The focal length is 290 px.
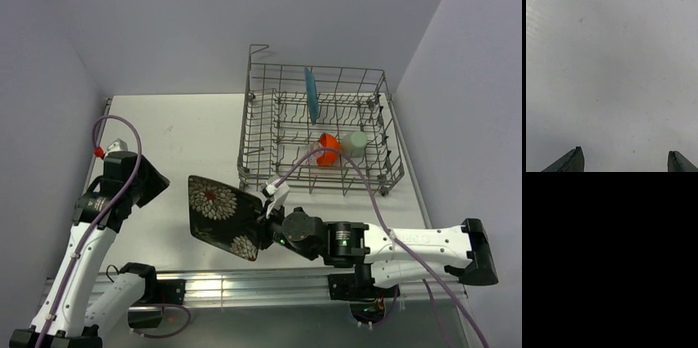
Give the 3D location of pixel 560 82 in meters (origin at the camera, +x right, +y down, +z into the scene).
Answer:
(-0.054, -0.003, 0.310)

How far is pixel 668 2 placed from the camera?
0.347m

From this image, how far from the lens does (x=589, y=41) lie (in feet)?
1.043

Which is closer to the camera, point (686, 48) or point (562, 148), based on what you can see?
point (562, 148)

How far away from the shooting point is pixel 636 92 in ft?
1.121

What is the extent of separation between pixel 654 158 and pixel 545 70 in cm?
17.1

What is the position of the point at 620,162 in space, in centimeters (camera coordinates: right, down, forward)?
(1.1, 9.3, 34.1)

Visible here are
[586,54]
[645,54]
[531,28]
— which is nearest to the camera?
[531,28]

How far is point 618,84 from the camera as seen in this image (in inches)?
13.11

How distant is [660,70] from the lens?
350mm

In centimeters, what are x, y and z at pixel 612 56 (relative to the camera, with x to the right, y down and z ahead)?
(0.1, -3.3, 32.8)

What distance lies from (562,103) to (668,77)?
0.438 ft

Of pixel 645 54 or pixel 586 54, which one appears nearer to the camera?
pixel 586 54

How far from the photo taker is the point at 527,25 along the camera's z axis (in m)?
0.296

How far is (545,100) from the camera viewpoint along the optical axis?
12.06 inches

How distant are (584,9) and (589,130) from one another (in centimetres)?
13.1

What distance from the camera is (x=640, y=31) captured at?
1.107 ft

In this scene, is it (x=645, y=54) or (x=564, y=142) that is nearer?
(x=564, y=142)

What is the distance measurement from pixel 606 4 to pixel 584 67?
0.070 meters

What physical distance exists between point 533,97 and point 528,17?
0.259 feet

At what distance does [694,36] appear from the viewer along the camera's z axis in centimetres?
36.3

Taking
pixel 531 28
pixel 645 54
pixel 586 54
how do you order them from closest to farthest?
1. pixel 531 28
2. pixel 586 54
3. pixel 645 54

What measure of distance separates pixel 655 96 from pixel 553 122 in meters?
0.126
